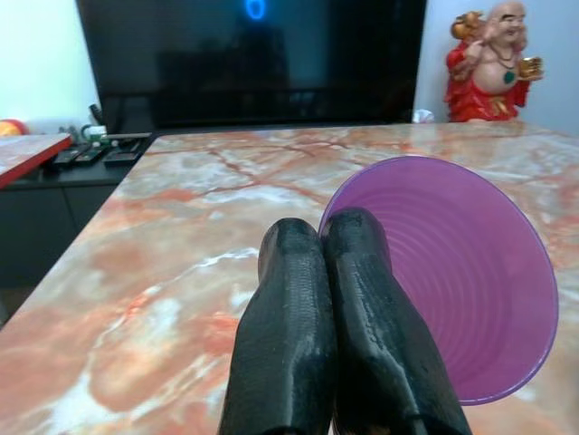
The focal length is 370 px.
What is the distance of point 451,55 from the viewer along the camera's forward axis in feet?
4.001

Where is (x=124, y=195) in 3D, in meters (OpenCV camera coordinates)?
(-0.234, -0.029, 0.504)

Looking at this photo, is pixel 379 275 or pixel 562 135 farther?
pixel 562 135

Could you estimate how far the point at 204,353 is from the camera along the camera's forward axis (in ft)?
0.812

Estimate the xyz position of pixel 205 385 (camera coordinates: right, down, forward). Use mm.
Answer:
(-54, 105, 224)

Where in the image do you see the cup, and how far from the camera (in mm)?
[460, 291], 139 mm

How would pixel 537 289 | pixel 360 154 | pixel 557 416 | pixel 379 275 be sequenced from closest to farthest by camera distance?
pixel 379 275 → pixel 537 289 → pixel 557 416 → pixel 360 154

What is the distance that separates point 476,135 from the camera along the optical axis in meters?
0.782

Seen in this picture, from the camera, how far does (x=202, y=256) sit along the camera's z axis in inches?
14.04

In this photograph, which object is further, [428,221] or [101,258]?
[101,258]

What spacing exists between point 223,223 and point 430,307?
30.7 centimetres

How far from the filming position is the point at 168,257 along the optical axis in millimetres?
356

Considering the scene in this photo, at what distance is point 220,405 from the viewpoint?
0.697 ft

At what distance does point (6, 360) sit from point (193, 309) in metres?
0.125

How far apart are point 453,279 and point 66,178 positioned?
3.624 ft

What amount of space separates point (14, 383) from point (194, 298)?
0.125m

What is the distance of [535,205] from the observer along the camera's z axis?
1.482 feet

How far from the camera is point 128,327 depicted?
27.1 centimetres
